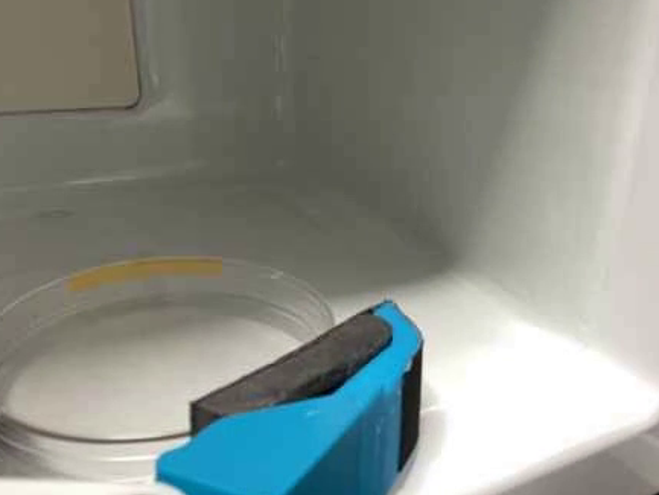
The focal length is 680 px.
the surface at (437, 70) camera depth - 26.9cm
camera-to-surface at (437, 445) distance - 18.1cm
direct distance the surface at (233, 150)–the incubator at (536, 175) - 20.9cm
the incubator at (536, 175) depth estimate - 22.6cm
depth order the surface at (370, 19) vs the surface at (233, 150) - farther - The surface at (233, 150)
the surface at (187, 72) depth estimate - 37.0cm
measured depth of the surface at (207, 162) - 39.0cm
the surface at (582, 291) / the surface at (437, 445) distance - 7.2cm
